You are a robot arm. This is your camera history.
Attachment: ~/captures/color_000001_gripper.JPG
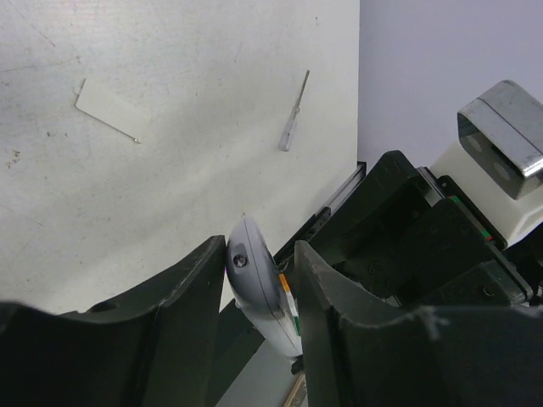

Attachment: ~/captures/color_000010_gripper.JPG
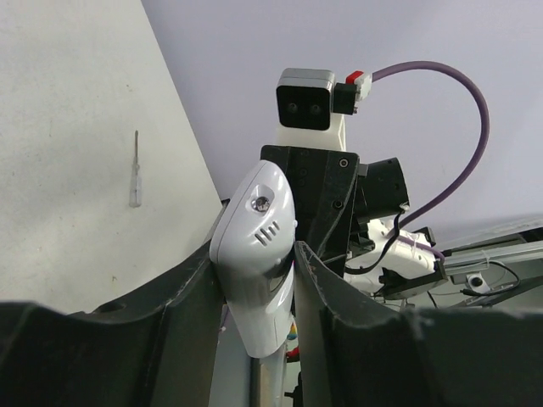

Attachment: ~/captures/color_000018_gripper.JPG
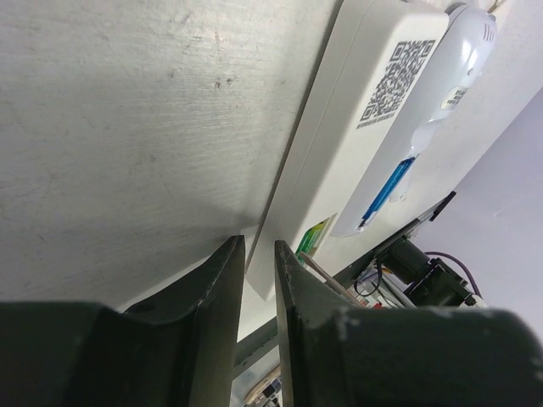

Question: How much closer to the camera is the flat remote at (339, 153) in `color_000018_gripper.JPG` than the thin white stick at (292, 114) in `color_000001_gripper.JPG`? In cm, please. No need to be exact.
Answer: 37 cm

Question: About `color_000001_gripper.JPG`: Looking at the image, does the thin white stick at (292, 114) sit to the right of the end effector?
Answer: Yes

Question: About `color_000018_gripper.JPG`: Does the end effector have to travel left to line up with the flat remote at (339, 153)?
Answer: No

